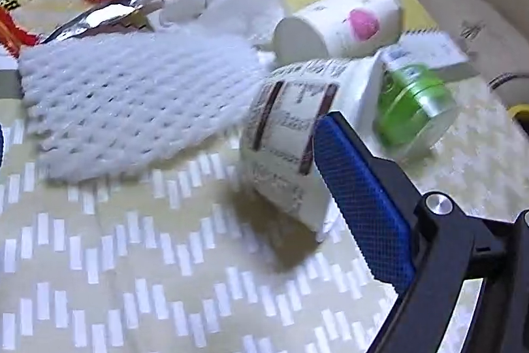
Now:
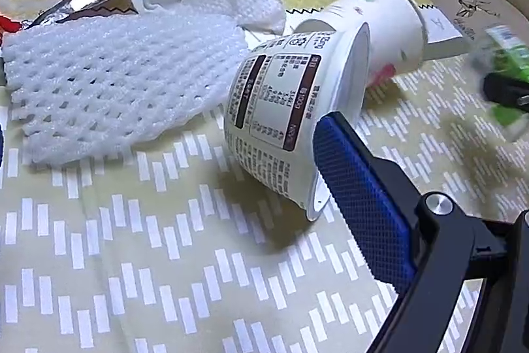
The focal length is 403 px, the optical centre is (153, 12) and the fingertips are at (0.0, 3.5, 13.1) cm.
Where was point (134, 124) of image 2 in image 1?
[151, 143]
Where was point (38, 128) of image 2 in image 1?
[56, 144]
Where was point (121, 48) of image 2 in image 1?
[139, 66]
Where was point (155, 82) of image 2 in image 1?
[172, 101]
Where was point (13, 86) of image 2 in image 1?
[30, 101]
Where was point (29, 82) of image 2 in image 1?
[47, 97]
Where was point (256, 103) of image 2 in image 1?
[274, 128]
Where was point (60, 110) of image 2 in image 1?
[78, 127]
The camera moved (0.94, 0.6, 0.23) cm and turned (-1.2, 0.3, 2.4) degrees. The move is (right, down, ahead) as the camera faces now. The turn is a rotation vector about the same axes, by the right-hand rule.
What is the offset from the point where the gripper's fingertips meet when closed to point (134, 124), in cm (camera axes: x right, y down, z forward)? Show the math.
Same point in image 1: (151, 143)
Lens distortion: small
Corrected for the turn = (151, 143) rotated by (1.2, -0.3, -2.4) degrees = (154, 134)
Parallax in x = 154 - 134 = 20 px
Pixels from centre = 154 - 153 = 1 px
Depth = (focal length * move right - pixels from centre * move ahead) / parallax = (403 * 0.94 - 1 * 0.23) / 20 = (378.82 - 0.23) / 20 = 378.59 / 20 = 18.9 cm
Right of the camera = (x - centre x) * depth / focal length = (134 - 153) * 18.9 / 403 = -0.9 cm
Down from the camera = (y - centre y) * depth / focal length = (124 - 12) * 18.9 / 403 = 5.3 cm
From the fingertips = (right, down, depth) - fingertips = (-0.9, 5.3, 18.9) - (0.0, 3.5, 13.1) = (-0.9, 1.8, 5.8) cm
Is that point where the fingertips would close? no
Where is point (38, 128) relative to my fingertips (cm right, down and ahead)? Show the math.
Same point in image 1: (56, 144)
Lens distortion: small
Corrected for the turn = (56, 144) rotated by (1.2, -0.3, -2.4) degrees = (60, 139)
Parallax in x = 60 - 38 = 22 px
Pixels from centre = 60 - 153 = -93 px
Depth = (focal length * move right - pixels from centre * move ahead) / parallax = (403 * 0.94 - (-93) * 0.23) / 22 = (378.82 - (-21.39)) / 22 = 400.21 / 22 = 18.2 cm
Right of the camera: about -5.5 cm
Down from the camera: about 5.5 cm
From the fingertips = (right, down, depth) - fingertips = (-5.5, 5.5, 18.2) - (0.0, 3.5, 13.1) = (-5.5, 2.0, 5.1) cm
Is that point where the fingertips would close? no
